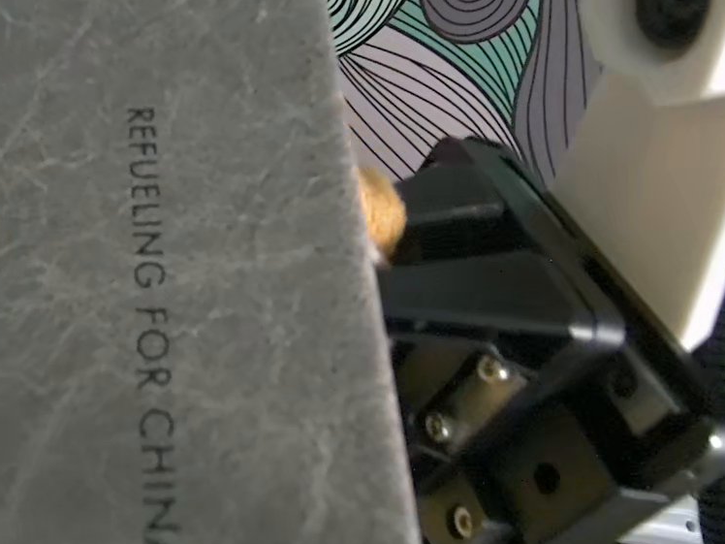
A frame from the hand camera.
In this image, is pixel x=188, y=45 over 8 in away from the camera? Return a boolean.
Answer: false
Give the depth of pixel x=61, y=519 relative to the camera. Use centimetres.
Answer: 8.1 cm
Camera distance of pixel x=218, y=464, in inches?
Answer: 3.6 in
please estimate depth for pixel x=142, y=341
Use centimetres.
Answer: 9.4 cm
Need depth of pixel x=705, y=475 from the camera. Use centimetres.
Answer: 16.1 cm
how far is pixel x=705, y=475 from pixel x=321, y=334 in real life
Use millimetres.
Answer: 98 mm
